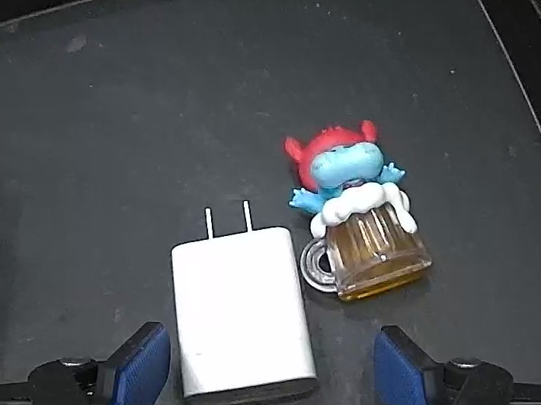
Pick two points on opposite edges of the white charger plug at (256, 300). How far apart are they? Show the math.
Actual size ≈ 3.6 cm
Edge pixels: (175, 313), (302, 294)
Size in pixels = √((302 - 175)² + (313 - 294)²) = 128 px
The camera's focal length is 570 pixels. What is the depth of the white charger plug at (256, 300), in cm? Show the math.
Depth = focal length × actual size / size in pixels = 570 × 3.6 / 128 = 16.0 cm
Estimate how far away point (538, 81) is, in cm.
18.9
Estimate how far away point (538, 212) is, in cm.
17.6
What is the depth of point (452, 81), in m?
0.207
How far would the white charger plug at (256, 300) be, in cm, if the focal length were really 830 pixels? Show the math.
Depth = focal length × actual size / size in pixels = 830 × 3.6 / 128 = 23.3 cm
